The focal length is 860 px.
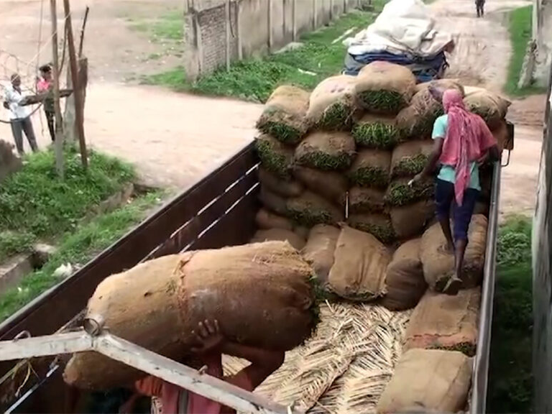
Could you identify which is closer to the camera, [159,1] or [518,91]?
[518,91]

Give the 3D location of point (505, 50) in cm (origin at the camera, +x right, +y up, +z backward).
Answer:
(542, 369, -2015)

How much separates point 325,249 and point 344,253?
0.15 meters

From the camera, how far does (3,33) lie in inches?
760

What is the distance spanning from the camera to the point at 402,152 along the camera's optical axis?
591cm

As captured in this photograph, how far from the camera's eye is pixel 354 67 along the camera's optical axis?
750 centimetres

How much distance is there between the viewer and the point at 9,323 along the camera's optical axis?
3467 millimetres

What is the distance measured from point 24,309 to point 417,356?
1.92 m

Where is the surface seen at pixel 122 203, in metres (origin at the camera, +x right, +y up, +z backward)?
(-1.73, 0.04, -9.79)

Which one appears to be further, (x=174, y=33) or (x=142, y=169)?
(x=174, y=33)

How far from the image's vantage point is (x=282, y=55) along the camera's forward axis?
702 inches

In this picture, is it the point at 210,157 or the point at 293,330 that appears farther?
the point at 210,157

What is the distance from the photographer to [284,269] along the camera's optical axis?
2966 millimetres

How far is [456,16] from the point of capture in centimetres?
2533

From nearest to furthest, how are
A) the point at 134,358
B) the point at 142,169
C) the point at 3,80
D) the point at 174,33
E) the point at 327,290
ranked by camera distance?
the point at 134,358 → the point at 327,290 → the point at 142,169 → the point at 3,80 → the point at 174,33

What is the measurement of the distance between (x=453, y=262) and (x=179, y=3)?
833 inches

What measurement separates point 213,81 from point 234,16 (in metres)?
1.51

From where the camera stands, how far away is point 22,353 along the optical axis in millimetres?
2275

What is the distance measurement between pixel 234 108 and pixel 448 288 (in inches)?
379

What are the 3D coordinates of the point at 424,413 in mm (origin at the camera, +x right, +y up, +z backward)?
(577, -804, -3336)

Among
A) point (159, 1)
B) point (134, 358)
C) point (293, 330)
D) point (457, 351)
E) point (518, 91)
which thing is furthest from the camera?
point (159, 1)

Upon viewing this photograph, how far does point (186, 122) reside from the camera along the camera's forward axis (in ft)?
43.6

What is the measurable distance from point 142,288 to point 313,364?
8.01 ft
